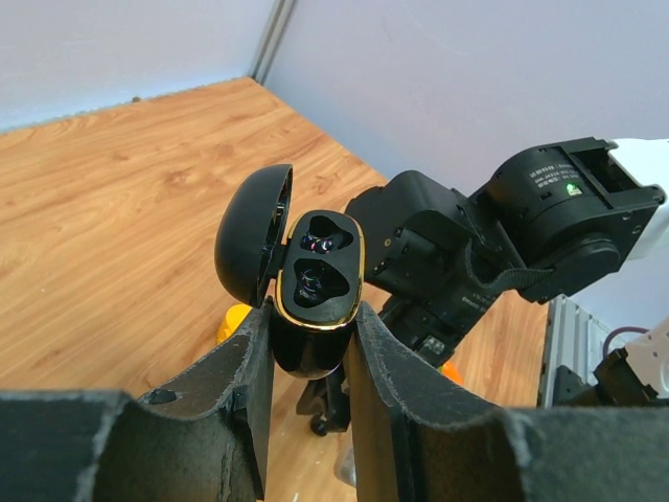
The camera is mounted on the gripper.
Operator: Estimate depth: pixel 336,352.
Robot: 12.3 cm.
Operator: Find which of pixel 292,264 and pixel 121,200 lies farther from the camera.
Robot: Pixel 121,200.
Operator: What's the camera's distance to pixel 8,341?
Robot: 35.4 cm.
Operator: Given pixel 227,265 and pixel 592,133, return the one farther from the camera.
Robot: Pixel 592,133.
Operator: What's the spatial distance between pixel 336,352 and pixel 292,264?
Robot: 2.7 cm.
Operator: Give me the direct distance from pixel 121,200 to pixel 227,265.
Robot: 45.9 cm.
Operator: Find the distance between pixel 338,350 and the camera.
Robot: 12.3 cm.
